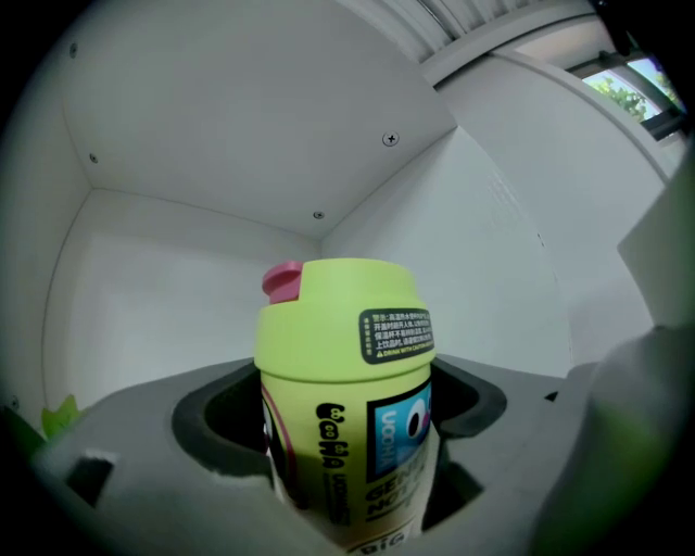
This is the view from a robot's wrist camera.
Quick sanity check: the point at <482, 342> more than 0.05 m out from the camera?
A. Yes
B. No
A.
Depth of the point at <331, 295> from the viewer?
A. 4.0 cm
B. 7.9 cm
B.
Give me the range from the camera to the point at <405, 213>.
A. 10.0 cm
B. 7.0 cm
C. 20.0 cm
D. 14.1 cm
D.
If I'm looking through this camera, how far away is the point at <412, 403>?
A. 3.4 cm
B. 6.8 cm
B.
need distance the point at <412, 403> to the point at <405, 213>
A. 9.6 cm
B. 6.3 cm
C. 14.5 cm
C.
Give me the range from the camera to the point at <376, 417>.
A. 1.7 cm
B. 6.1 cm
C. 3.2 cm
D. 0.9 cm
B.
